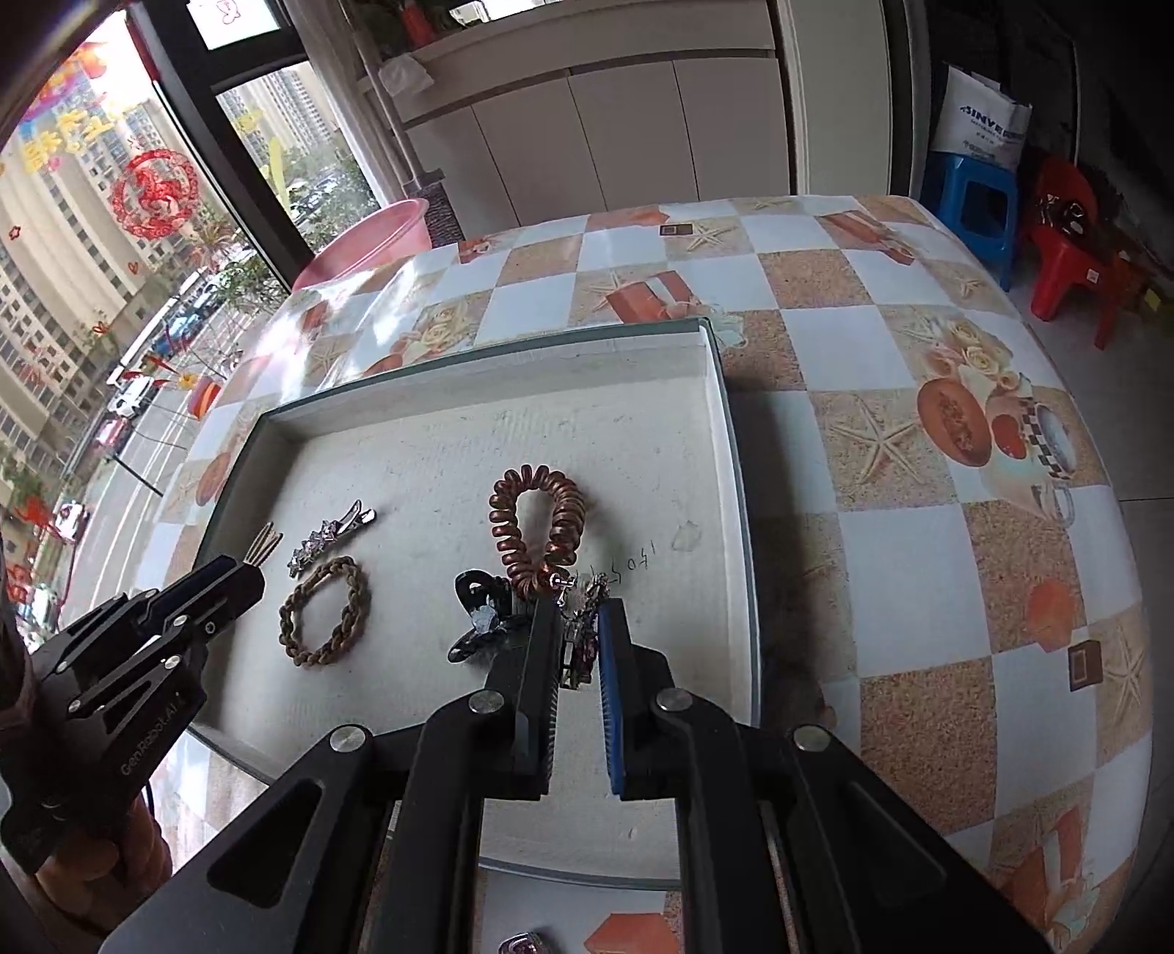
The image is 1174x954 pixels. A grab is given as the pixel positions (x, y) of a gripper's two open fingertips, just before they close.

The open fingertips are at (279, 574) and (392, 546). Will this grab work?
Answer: No

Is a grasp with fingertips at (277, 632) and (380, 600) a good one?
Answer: Yes

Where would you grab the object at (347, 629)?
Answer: [[285, 673], [371, 550]]

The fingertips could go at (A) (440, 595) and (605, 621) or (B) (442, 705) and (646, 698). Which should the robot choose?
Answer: A

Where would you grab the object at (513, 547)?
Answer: [[475, 560], [612, 581]]

